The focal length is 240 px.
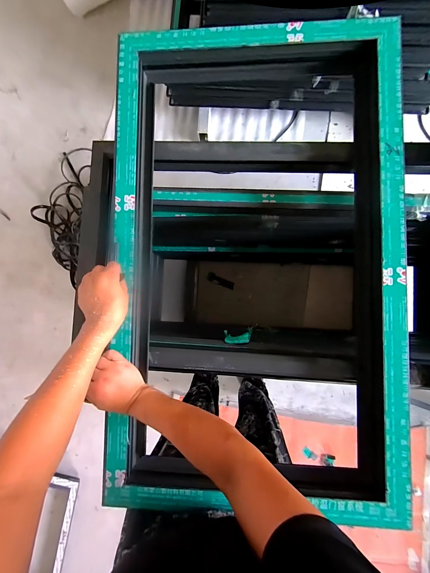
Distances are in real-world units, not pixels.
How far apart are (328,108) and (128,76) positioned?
1.106 meters

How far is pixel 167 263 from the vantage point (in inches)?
50.85

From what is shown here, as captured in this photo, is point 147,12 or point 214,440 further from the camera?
point 147,12

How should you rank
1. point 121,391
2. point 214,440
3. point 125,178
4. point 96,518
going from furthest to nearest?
point 96,518, point 125,178, point 121,391, point 214,440

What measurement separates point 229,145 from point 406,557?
79.46 inches

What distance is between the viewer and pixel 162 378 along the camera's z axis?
1343 millimetres

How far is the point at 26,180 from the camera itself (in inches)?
54.33

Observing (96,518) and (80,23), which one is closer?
(96,518)

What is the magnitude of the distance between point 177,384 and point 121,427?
0.896 meters

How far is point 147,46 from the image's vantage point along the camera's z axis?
50.4cm

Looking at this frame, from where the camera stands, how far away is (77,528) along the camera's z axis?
4.102 ft

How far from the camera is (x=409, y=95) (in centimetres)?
107.3

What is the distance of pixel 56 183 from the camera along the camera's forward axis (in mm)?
1373

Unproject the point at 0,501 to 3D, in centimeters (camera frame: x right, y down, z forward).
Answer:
(-22.3, 22.4, 24.6)

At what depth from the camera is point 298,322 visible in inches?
52.79

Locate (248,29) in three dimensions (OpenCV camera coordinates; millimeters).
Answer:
(70, -529, 489)

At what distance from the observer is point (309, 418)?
4.149 ft

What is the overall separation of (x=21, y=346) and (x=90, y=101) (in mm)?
1579

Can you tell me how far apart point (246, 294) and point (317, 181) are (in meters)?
0.744

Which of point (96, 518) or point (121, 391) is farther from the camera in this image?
point (96, 518)

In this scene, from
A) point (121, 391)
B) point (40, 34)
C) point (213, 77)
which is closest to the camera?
point (121, 391)

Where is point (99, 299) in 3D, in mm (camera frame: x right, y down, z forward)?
(-188, 21, 386)

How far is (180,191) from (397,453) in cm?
72.2
